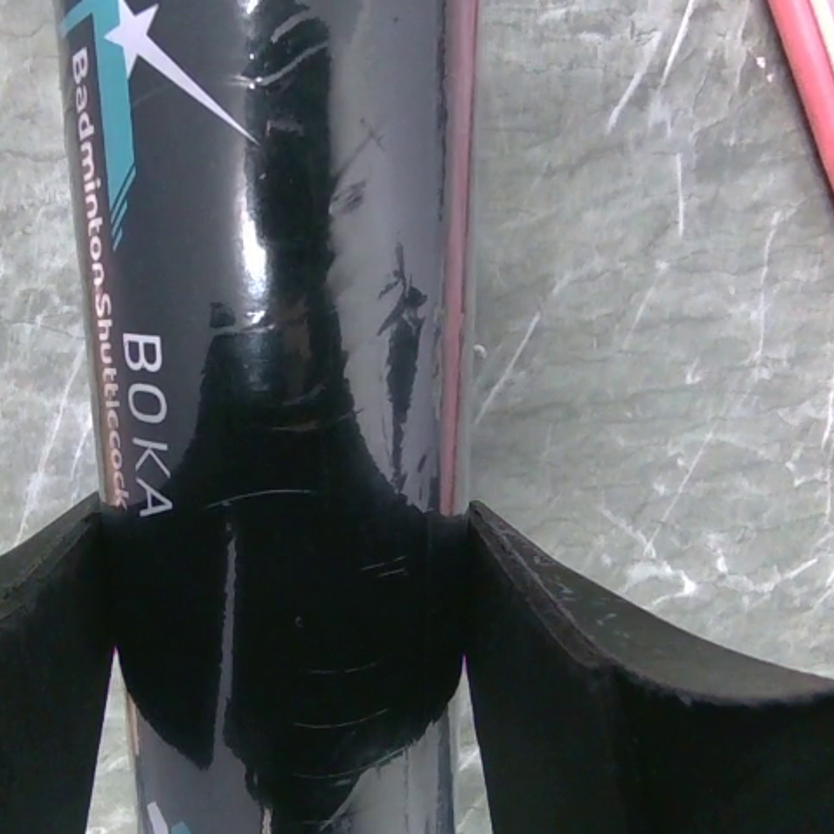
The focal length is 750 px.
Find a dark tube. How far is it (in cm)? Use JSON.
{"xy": [268, 113], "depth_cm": 9.5}
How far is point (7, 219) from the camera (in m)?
0.190
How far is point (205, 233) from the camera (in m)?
0.099
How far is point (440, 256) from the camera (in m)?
0.110
